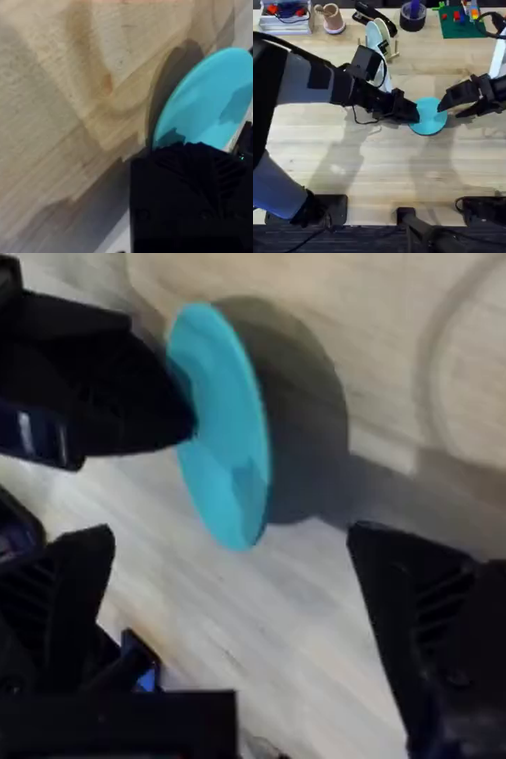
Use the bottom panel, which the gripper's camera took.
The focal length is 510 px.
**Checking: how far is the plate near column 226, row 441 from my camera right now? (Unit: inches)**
9.6

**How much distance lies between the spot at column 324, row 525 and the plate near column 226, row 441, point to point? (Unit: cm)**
6.2

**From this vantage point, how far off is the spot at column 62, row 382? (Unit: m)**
0.228

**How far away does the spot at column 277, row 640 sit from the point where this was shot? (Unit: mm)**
313

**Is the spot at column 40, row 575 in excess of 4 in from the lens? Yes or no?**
yes

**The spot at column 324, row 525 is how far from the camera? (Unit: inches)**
10.0

